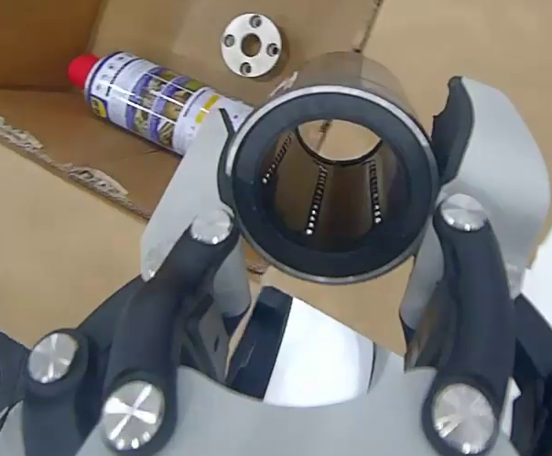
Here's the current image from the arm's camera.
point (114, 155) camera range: 34.1 centimetres
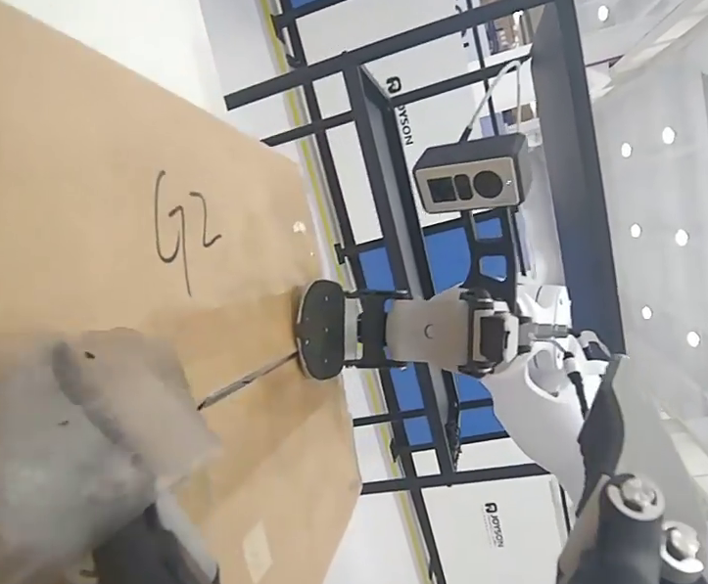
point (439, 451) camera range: 87.1 centimetres
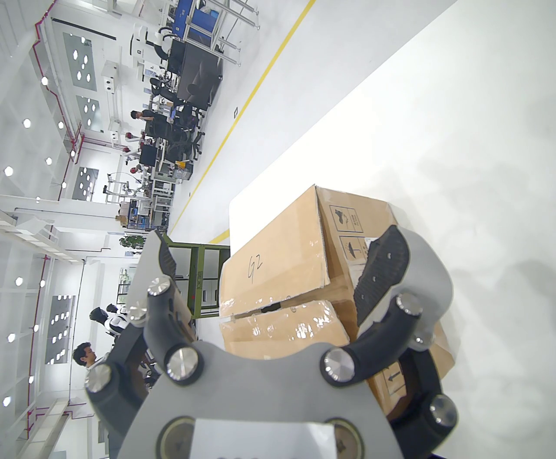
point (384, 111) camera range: 34.0 centimetres
